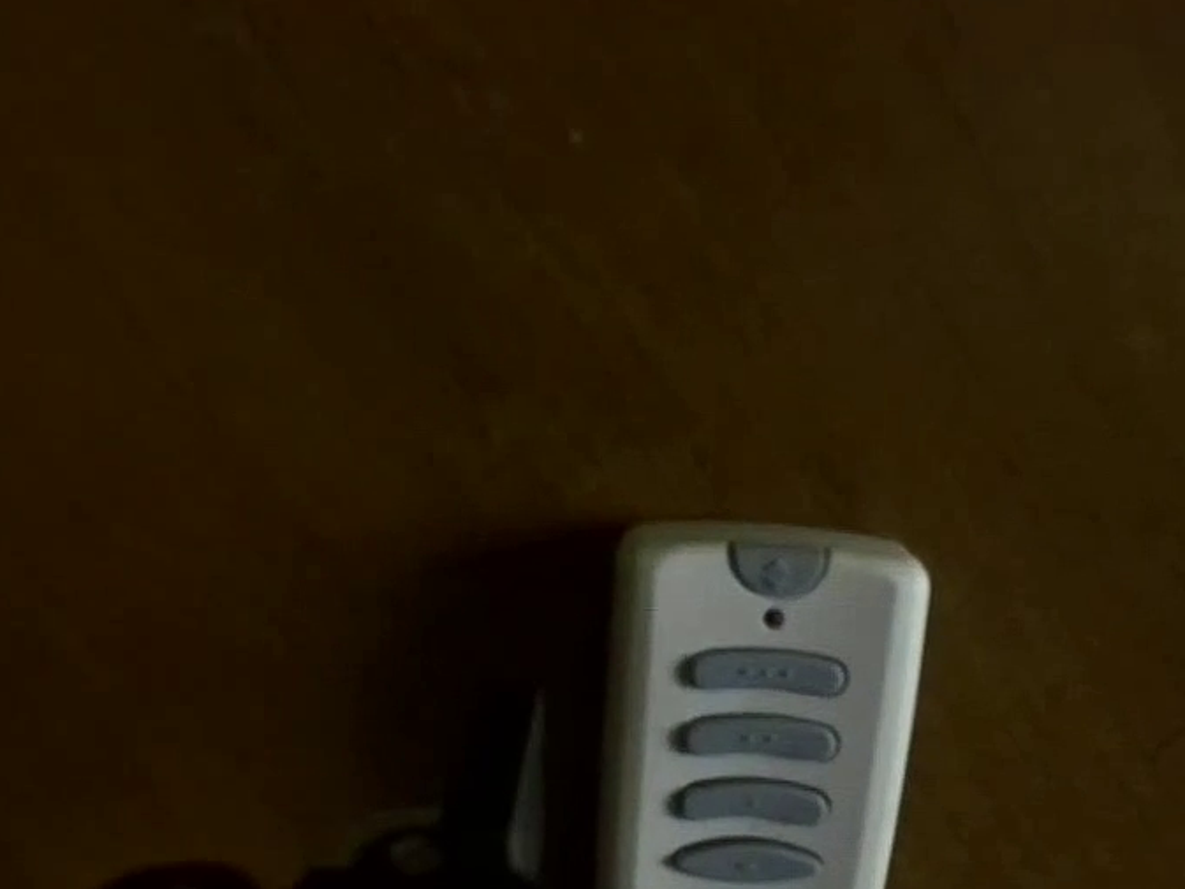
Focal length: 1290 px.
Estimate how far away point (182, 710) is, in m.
0.227
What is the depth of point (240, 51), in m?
0.190
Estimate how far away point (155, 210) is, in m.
0.197
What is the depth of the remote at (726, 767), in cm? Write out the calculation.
True span ~ 5.1 cm
Opposite edges: (604, 751), (901, 790)
Apparent span = sqrt((901 - 604)**2 + (790 - 751)**2) = 300 px
Depth = focal length * true span / apparent span = 1290 * 5.1 / 300 = 21.9 cm
